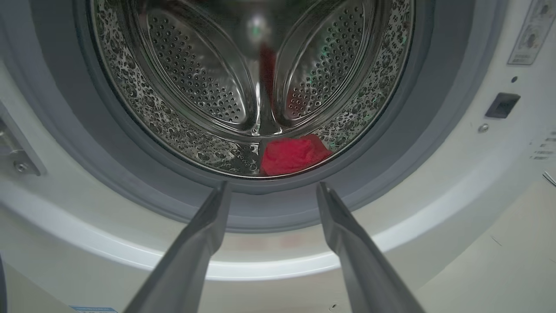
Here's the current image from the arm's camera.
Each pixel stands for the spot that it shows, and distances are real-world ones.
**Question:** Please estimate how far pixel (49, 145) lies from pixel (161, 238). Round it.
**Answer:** Around 0.14 m

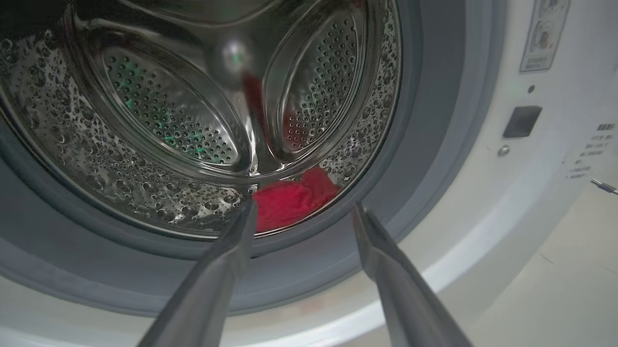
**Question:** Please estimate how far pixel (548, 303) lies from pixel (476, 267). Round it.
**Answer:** Around 0.53 m

